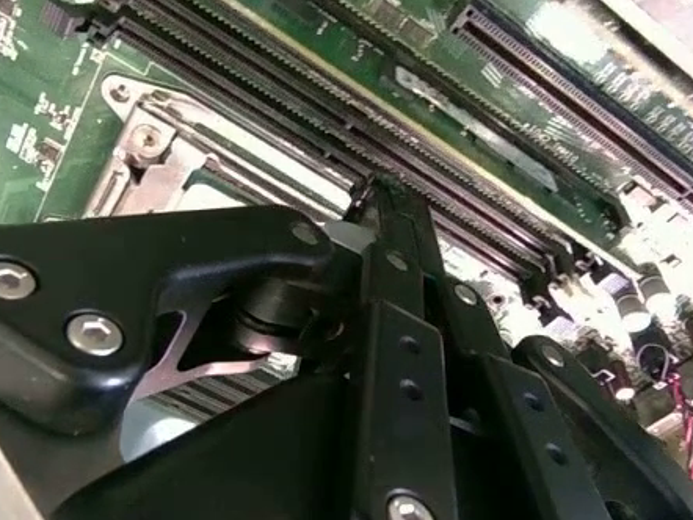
The picture puts pixel 431,169 at a depth of 6.6 in.
Pixel 391,75 and pixel 653,38 are 2.5 in apart.
The scene depth at pixel 555,122 is 6.3 in.
The 3D distance between pixel 649,55 and pixel 134,101 comes to 5.0 in.
The distance from the camera to pixel 649,55 is 3.2 in.
The distance from the camera to pixel 134,101 is 6.4 in.
The scene depth at pixel 391,75 is 5.2 in.
From the lens, pixel 174,19 is about 5.7 in away.
